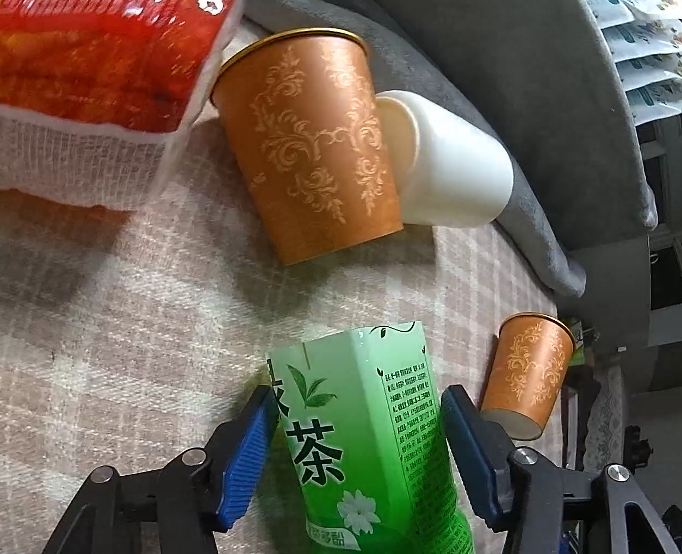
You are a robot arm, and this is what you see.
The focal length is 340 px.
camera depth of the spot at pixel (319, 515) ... 3.4 in.
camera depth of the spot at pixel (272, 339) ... 5.3 in.
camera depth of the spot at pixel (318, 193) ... 4.3 in.
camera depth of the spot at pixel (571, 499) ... 2.1 in.
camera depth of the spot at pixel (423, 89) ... 8.4 in.
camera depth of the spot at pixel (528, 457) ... 2.6 in.
